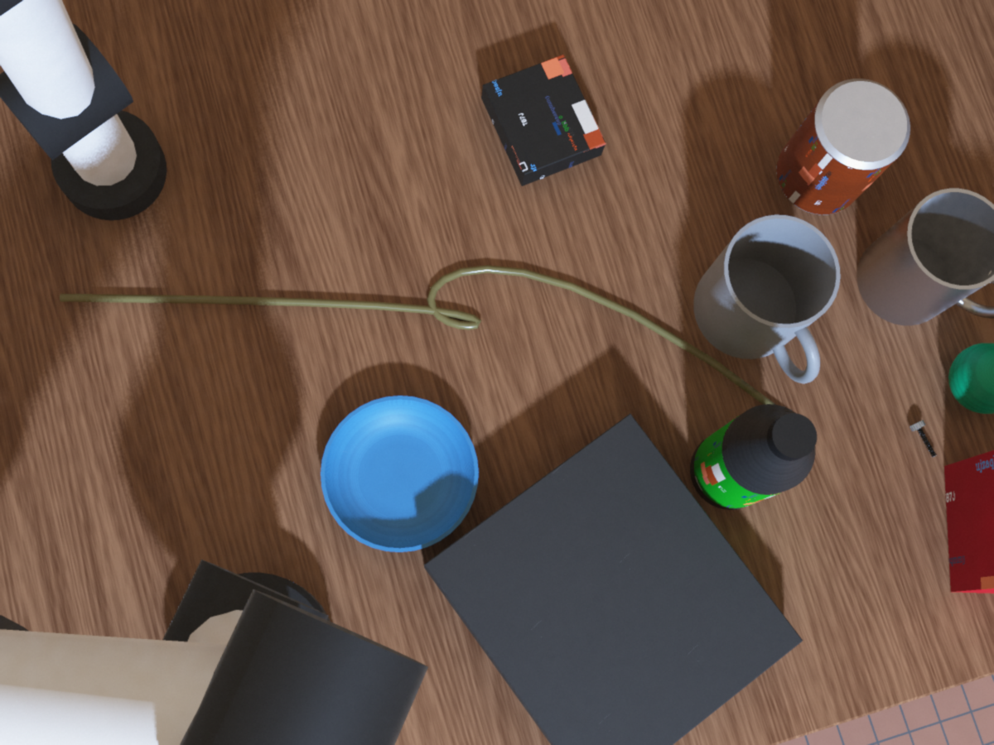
### How much distance separates the camera from the bowl located at (399, 473)?
a) 25.6 cm b) 95.2 cm c) 183.5 cm d) 49.4 cm
b

### the camera and the bottle located at (754, 457) more than 40 cm apart?
a) No b) Yes
b

### Compute the depth of the box located at (613, 599) in camera coordinates.
a) 61.3 cm b) 90.1 cm
b

### how far the bottle located at (754, 457) from the box located at (613, 599)
a) 15.8 cm b) 8.9 cm c) 5.0 cm
a

### What's the length of the vector from the bowl located at (399, 473) to the spot at (247, 42)?
a) 78.9 cm b) 38.7 cm
b

### From where this photo was taken, how far away is the spot at (641, 299)?
a) 99.9 cm b) 446.9 cm c) 164.6 cm d) 271.2 cm
a

### Along the viewing direction, how far away is the spot at (546, 533)?
a) 618.2 cm b) 90.8 cm c) 326.2 cm d) 172.1 cm
b

### Tell me: the spot at (9, 88) or the spot at (701, 452), which is nearer the camera?
a) the spot at (9, 88) b) the spot at (701, 452)
a

